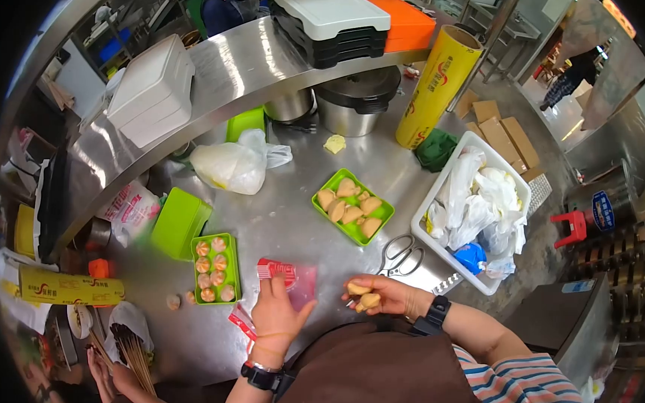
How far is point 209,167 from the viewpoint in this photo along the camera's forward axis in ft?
1.627

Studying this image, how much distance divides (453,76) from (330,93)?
0.266m

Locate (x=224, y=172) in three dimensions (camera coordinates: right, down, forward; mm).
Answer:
(-224, -69, 493)

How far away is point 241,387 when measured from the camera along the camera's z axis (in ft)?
0.887

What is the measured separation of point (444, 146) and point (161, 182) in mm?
870

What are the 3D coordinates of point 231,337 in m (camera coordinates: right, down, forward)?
(-0.229, 0.326, 0.462)

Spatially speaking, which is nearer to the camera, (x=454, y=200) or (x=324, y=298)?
(x=454, y=200)

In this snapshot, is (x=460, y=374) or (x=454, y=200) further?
(x=454, y=200)

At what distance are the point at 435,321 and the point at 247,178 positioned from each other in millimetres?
482

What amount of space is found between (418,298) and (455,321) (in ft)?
0.283

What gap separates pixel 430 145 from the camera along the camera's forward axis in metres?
0.577

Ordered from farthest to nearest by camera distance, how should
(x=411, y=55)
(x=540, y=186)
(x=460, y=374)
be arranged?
(x=540, y=186) → (x=411, y=55) → (x=460, y=374)

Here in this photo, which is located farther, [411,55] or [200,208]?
[200,208]

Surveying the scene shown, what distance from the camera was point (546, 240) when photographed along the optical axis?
4.263 ft

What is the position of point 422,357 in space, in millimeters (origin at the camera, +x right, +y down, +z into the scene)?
(111, 175, 199)

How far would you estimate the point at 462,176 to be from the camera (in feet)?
1.517

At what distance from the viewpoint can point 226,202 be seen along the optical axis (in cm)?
57.1

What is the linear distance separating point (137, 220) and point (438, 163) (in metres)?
0.852

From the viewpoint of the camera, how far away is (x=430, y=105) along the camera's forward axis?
1.446ft

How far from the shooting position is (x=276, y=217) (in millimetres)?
555

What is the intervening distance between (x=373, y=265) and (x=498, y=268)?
302mm

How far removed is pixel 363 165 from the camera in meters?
0.691

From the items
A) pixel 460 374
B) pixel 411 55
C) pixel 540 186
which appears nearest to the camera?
pixel 460 374
